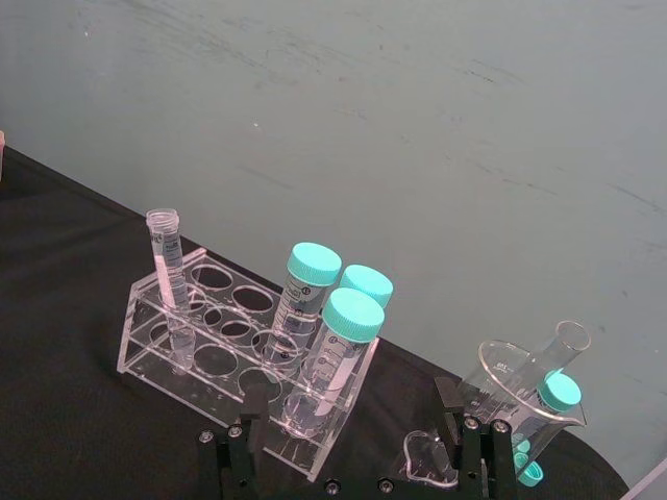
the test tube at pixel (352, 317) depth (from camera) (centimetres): 22.3
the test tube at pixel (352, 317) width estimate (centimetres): 2.8
